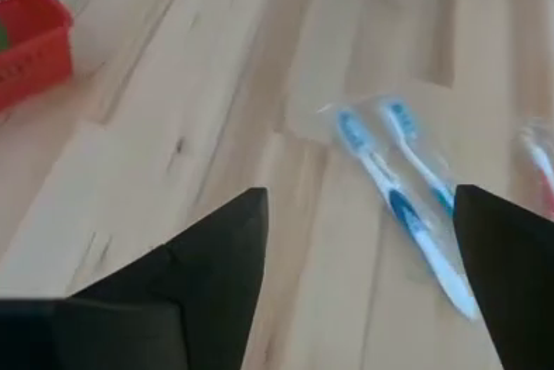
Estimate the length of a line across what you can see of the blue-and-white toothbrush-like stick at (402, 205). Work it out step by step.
True size ≈ 16.7 cm
Edges: (338, 111), (477, 315)
Apparent size = sqrt((477 - 338)^2 + (315 - 111)^2) = 247 px
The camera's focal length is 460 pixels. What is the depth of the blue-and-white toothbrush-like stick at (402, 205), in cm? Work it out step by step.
Distance = focal length * true size / apparent size = 460 * 16.7 / 247 = 31.1 cm
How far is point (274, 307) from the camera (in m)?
0.272
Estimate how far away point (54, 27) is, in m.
0.302
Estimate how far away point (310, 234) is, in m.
0.297
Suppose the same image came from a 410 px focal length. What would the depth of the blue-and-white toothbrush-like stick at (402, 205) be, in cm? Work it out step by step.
Distance = focal length * true size / apparent size = 410 * 16.7 / 247 = 27.7 cm
